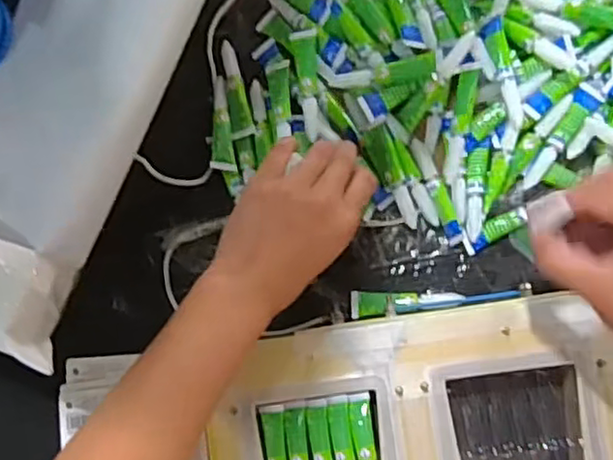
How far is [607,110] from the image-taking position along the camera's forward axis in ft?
1.61

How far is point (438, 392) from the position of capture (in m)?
0.43

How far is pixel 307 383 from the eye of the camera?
1.458 ft

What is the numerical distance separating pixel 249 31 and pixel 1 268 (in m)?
0.29

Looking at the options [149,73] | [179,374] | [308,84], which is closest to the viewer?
[179,374]

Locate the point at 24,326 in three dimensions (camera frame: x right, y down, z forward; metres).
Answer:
(-0.161, 0.057, 0.360)

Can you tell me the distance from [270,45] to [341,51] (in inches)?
2.28

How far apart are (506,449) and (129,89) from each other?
33.3cm

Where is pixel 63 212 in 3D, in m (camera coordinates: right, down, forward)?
(-0.137, -0.006, 0.367)

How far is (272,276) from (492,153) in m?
0.20

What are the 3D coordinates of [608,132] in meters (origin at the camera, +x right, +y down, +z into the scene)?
(0.210, -0.062, 0.477)

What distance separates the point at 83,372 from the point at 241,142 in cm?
21.9

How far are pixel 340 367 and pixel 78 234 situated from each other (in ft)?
0.63

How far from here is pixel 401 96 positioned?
0.50 m

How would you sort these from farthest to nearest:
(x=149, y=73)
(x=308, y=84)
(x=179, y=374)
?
1. (x=308, y=84)
2. (x=149, y=73)
3. (x=179, y=374)

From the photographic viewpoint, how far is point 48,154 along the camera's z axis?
14.40 inches

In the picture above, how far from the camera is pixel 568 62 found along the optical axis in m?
0.49

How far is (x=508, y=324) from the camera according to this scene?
440mm

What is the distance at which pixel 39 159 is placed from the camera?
364 mm

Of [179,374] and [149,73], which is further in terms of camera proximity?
[149,73]

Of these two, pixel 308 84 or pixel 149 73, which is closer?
pixel 149 73

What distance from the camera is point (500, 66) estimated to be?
489 mm

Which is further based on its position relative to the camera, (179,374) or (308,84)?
(308,84)
